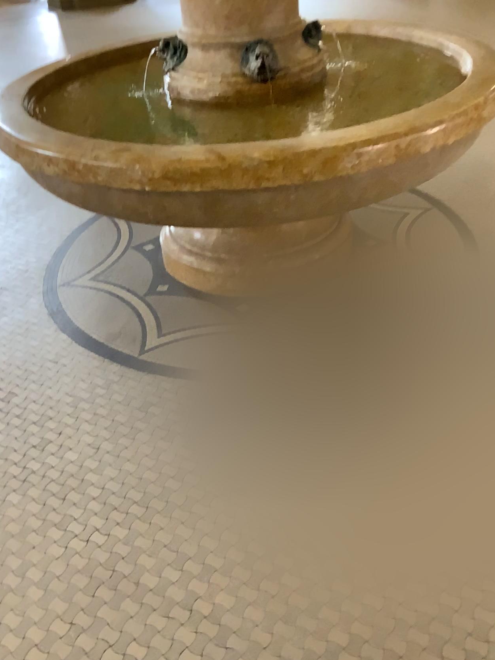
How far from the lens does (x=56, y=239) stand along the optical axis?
323 cm

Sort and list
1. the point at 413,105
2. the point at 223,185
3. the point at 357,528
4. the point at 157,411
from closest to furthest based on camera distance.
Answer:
1. the point at 357,528
2. the point at 223,185
3. the point at 157,411
4. the point at 413,105

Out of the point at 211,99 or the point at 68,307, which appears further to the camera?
the point at 68,307

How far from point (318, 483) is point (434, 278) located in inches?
47.4

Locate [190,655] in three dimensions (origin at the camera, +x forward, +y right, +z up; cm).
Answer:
(143, -13, -73)

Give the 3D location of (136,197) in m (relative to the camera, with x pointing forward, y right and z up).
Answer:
(1.93, -0.34, 0.40)

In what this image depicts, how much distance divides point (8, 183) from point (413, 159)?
2886 millimetres

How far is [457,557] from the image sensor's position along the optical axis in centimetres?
159

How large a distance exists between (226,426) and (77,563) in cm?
61

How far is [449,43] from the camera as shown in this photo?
2.66 meters

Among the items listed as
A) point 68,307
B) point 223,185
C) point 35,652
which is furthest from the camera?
point 68,307

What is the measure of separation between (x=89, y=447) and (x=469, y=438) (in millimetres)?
1171

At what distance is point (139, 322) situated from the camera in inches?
100

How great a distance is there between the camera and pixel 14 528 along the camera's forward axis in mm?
1760

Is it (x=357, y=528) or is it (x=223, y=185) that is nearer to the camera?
(x=357, y=528)

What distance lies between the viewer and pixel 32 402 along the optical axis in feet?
7.17

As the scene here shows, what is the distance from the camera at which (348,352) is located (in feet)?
7.51

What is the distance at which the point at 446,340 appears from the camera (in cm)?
230

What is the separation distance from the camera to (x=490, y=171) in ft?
11.5

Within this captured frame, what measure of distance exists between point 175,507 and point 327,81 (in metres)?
1.75

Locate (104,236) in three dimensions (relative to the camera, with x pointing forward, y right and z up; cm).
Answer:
(318, -72, 47)

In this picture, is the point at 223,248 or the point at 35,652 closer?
the point at 35,652

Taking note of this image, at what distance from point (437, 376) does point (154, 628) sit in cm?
121
